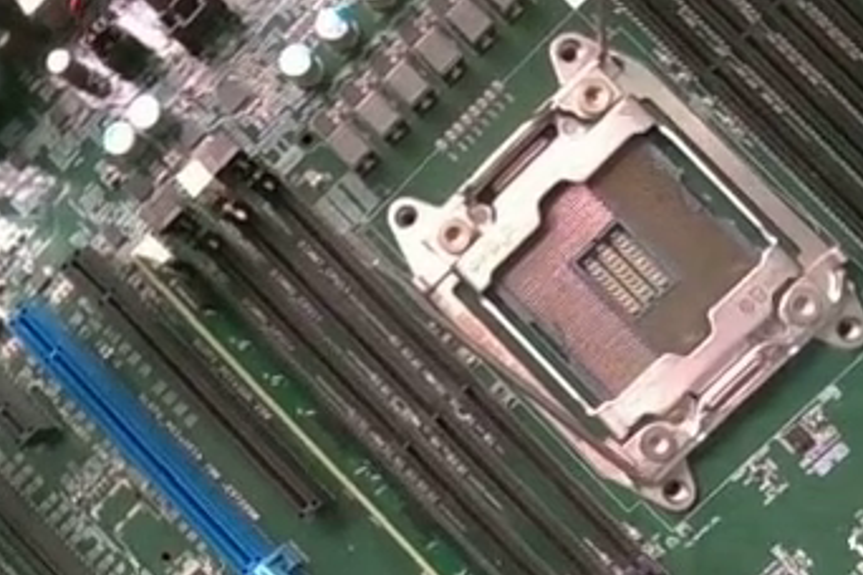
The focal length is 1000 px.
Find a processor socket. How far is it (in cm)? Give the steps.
Position in the image: (622, 266)
Opposite edges: (502, 147), (753, 392)
Apparent size = √((753 − 502)² + (392 − 147)²) = 351 px
Physical size ≈ 8.4 cm
Depth = focal length × physical size ÷ apparent size = 1000 × 8.4 ÷ 351 = 23.9 cm
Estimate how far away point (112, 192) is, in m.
0.259
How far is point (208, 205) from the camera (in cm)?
24.7
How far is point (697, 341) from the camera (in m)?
0.239
